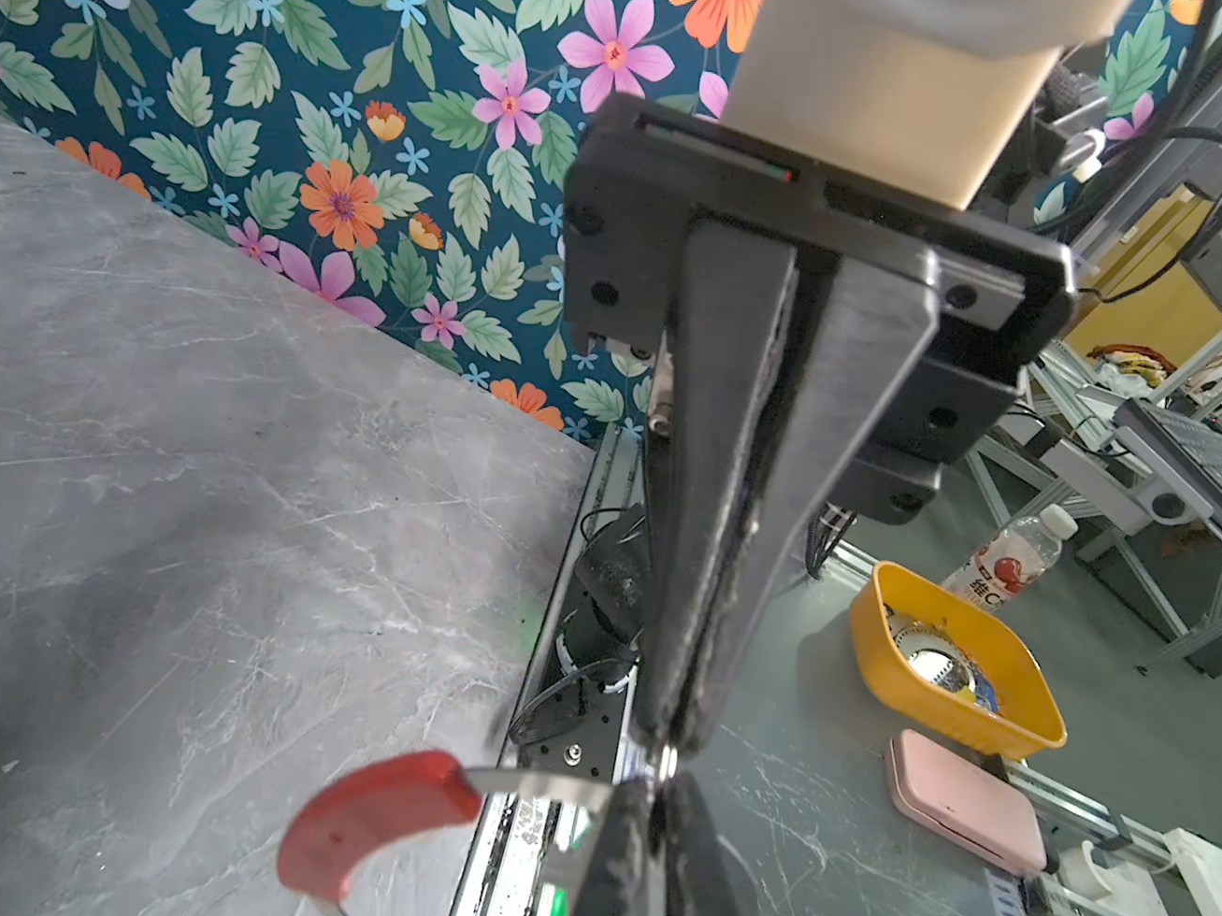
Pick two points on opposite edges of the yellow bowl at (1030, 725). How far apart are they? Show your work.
Actual size: about 25.8 cm
Edge pixels: (851, 611), (1065, 730)
Apparent size = sqrt((1065 - 851)^2 + (730 - 611)^2) = 245 px
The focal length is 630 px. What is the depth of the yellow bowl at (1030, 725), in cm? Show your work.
Distance = focal length * actual size / apparent size = 630 * 25.8 / 245 = 66.3 cm
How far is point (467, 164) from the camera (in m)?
0.63
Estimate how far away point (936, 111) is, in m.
0.11
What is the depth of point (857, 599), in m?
0.72
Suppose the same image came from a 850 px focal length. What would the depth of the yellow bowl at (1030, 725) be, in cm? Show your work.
Distance = focal length * actual size / apparent size = 850 * 25.8 / 245 = 89.5 cm
